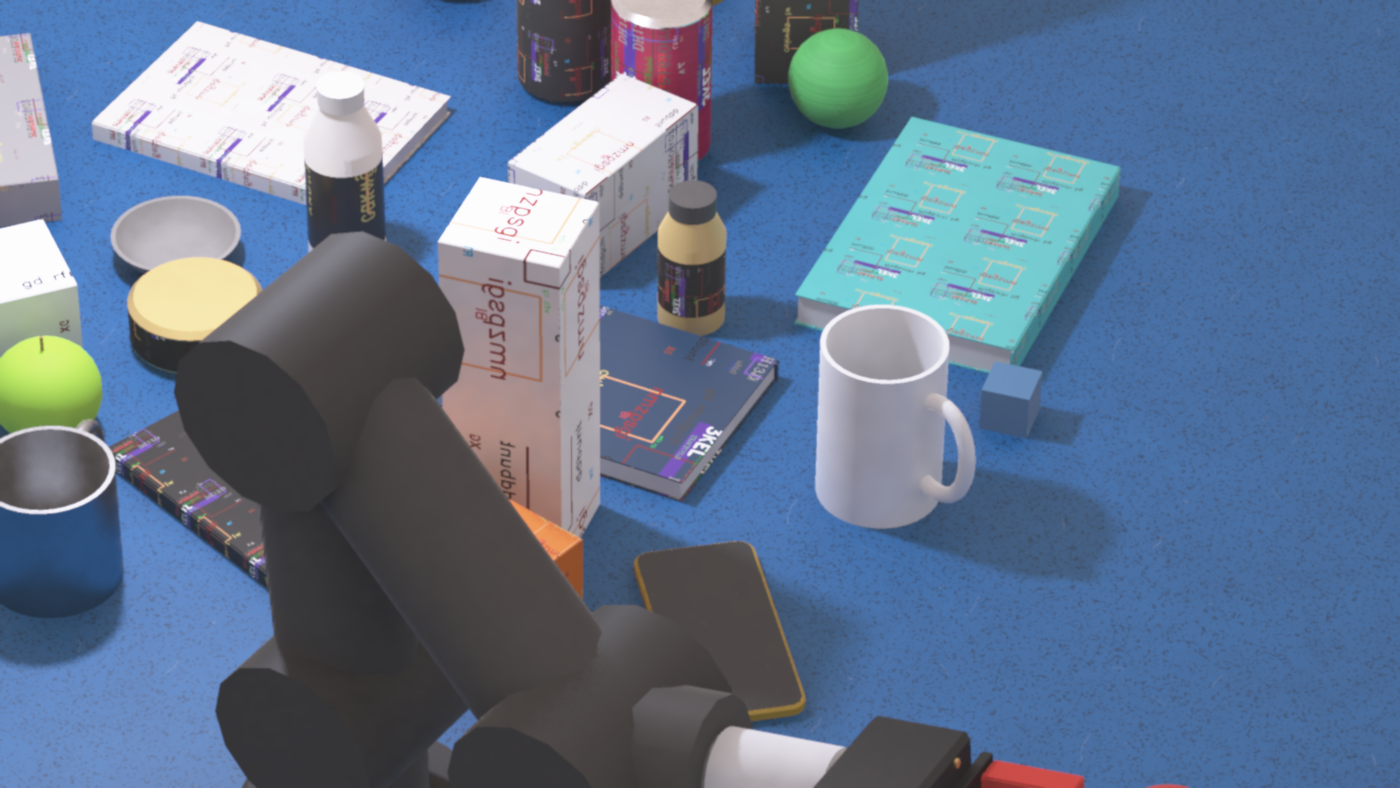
Measured from the camera, the can near (184, 306) is 289 centimetres away.
The depth at the book near (964, 239) is 297 centimetres.
The distance from the camera to the cube near (1010, 399) comes out to 283 centimetres.
The camera is separated from pixel (1280, 490) by 281 centimetres.
The z-distance from the camera to pixel (1143, 132) is 311 centimetres.
The image puts pixel (1312, 773) at a depth of 261 centimetres.
Looking through the camera, pixel (859, 413) is about 273 centimetres away.
The estimated distance from the book near (964, 239) to the can near (184, 306) is 50 centimetres.
